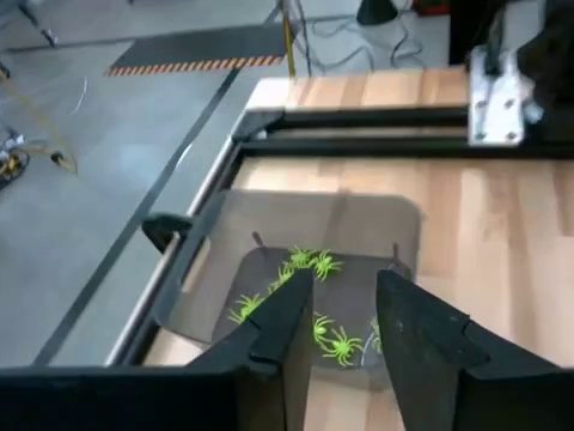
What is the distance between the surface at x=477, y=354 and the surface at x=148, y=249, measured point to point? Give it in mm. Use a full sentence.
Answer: The vector from the surface at x=477, y=354 to the surface at x=148, y=249 has a length of 1746 millimeters.
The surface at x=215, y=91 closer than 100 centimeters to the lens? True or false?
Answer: false
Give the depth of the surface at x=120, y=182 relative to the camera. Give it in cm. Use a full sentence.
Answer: The surface at x=120, y=182 has a depth from the camera of 205.8 centimeters.
